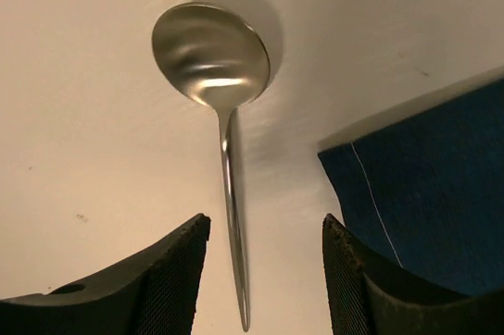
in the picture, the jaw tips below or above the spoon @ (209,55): below
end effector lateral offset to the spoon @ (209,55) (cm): 2.2 to the left
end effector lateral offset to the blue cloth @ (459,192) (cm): 8.9 to the right
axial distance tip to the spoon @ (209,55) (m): 0.050
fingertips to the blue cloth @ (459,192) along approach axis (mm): 19
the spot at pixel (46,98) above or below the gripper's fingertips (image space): above
